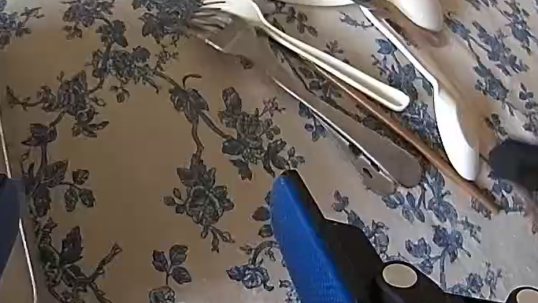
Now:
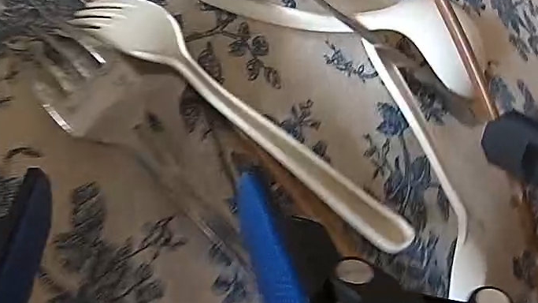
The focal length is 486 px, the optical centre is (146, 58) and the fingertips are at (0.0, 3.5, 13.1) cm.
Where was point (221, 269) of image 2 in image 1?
[306, 120]
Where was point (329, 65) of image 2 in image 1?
[343, 23]
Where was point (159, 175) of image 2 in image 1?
[267, 76]
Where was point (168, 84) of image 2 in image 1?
[260, 35]
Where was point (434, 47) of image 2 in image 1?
[407, 6]
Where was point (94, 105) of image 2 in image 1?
[230, 37]
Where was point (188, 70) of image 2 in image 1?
[268, 29]
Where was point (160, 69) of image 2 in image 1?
[254, 28]
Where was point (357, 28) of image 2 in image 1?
[356, 0]
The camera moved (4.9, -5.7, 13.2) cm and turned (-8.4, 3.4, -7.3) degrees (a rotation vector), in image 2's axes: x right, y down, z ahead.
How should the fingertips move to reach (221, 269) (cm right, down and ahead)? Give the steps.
Match in image 1: (306, 120)
Lens distortion: large, but it mostly cancels out here
Without the rotation = (306, 120) rotated by (8.4, -3.4, 7.3) degrees = (269, 66)
Shift in y = 66 - 269 = -203 px
Pixels from centre = 66 - 58 = 8 px
Depth = (focal length · move down - pixels from centre · move ahead) / shift = (486 · (-5.7) - 8 · 13.2) / (-203) = (-2770.2 - 105.6) / (-203) = -2875.8 / (-203) = 14.2 cm
Right of the camera ≈ 2.4 cm
Down from the camera ≈ 6.7 cm
From the fingertips = (right, down, depth) - fingertips = (2.4, 6.7, 14.2) - (0.0, 3.5, 13.1) = (2.4, 3.2, 1.1) cm
Between the fingers? no
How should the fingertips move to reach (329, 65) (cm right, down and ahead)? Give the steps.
Match in image 1: (343, 23)
Lens distortion: large, but it mostly cancels out here
Without the rotation = (343, 23) rotated by (8.4, -3.4, 7.3) degrees = (321, -24)
Shift in y = -24 - 65 = -89 px
Pixels from centre = -24 - 58 = -82 px
Depth = (focal length · move down - pixels from centre · move ahead) / shift = (486 · (-5.7) - (-82) · 13.2) / (-89) = (-2770.2 - (-1082.4)) / (-89) = -1687.8 / (-89) = 19.0 cm
Right of the camera ≈ 7.6 cm
Down from the camera ≈ 0.3 cm
From the fingertips = (right, down, depth) - fingertips = (7.6, 0.3, 19.0) - (0.0, 3.5, 13.1) = (7.6, -3.2, 5.9) cm
Between the fingers? no
